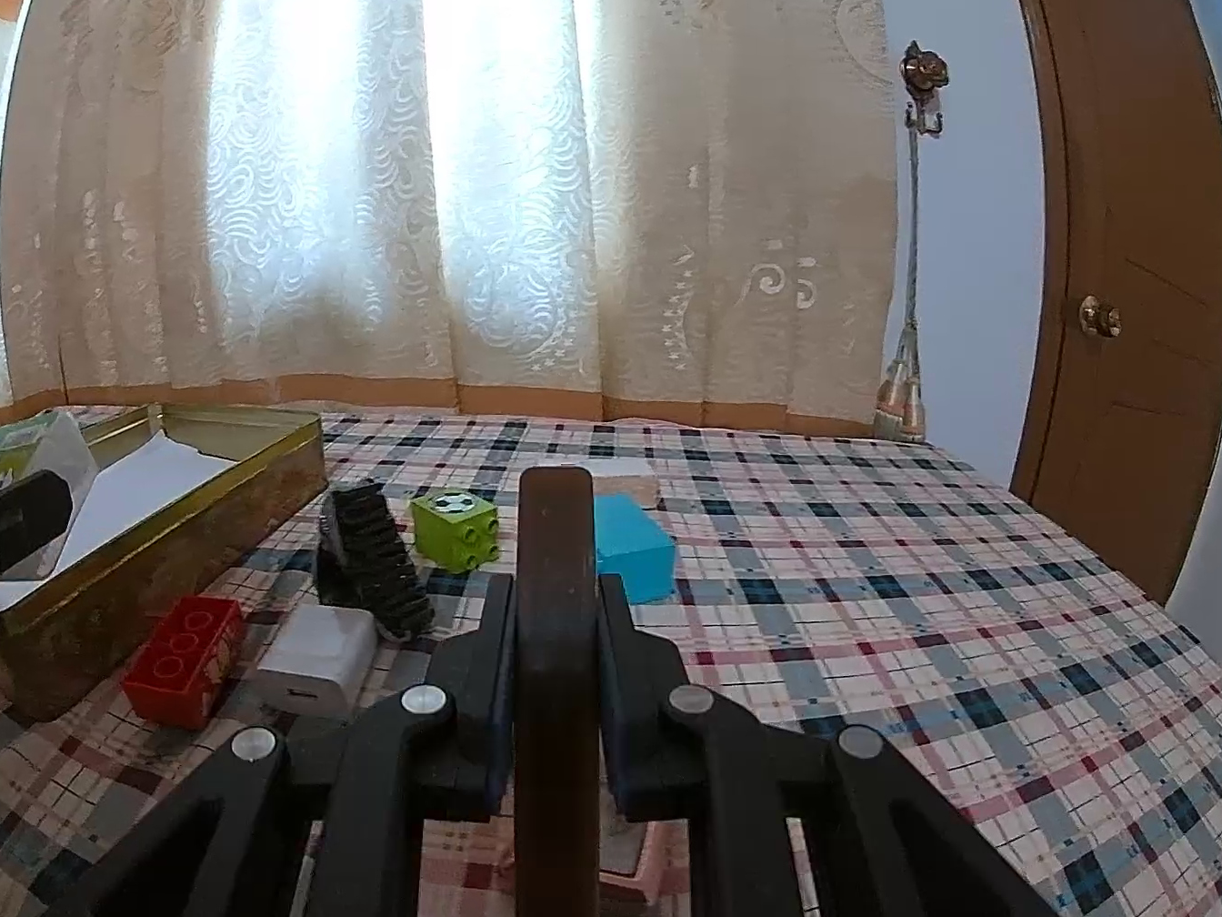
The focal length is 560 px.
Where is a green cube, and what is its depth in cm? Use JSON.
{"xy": [455, 528], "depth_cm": 28.5}
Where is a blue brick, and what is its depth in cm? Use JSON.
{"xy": [629, 543], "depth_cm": 26.7}
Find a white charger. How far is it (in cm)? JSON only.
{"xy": [315, 660], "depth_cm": 18.7}
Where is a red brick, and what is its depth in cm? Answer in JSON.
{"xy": [184, 660], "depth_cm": 17.4}
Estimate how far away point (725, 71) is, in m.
0.43
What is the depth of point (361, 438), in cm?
50.3
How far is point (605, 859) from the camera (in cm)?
12.0
